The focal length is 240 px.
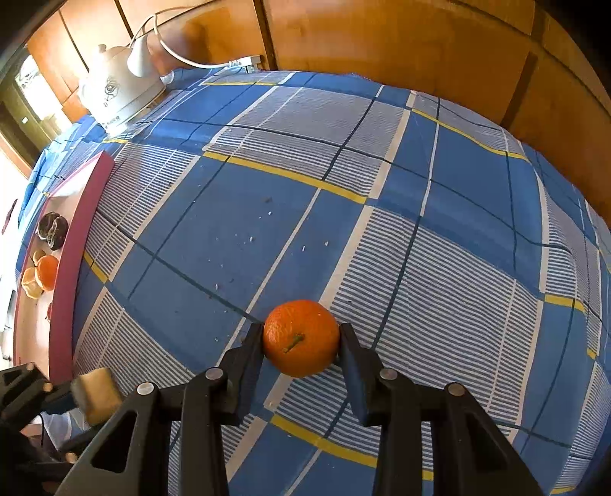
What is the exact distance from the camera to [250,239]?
161 mm

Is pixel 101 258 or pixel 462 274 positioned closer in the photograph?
pixel 462 274

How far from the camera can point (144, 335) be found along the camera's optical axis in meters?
0.139

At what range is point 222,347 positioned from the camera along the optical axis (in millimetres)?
133

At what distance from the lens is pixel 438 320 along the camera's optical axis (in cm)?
12.6

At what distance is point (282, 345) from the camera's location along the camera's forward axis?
101 millimetres

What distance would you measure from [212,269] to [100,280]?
12.7 cm

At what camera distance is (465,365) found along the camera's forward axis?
0.367 ft

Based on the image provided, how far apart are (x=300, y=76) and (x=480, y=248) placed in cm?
31.0

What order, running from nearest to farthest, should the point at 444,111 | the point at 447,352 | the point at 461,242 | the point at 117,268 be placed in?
the point at 447,352 → the point at 461,242 → the point at 117,268 → the point at 444,111

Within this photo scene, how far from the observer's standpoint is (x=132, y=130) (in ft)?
0.862

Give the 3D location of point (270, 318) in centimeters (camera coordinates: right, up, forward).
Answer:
(-1.5, -2.5, 11.1)

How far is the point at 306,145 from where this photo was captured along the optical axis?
190 millimetres

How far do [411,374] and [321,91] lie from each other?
30.2 cm

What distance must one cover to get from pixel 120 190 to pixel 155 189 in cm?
6.5

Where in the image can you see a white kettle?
(118, 92)

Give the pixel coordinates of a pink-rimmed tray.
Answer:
(65, 275)

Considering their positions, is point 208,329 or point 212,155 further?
point 212,155

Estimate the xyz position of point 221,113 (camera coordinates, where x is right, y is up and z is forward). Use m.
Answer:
(-0.098, 0.188, 0.232)
